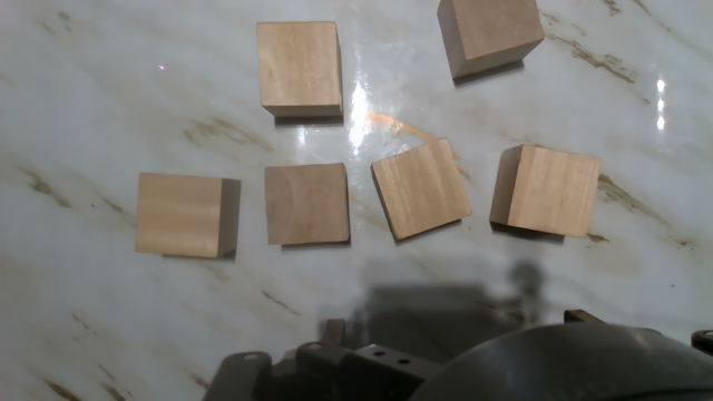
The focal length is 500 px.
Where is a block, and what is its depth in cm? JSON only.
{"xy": [546, 184], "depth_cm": 36.5}
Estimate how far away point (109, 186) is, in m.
0.428
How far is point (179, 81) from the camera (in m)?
0.426
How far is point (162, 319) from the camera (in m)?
0.429
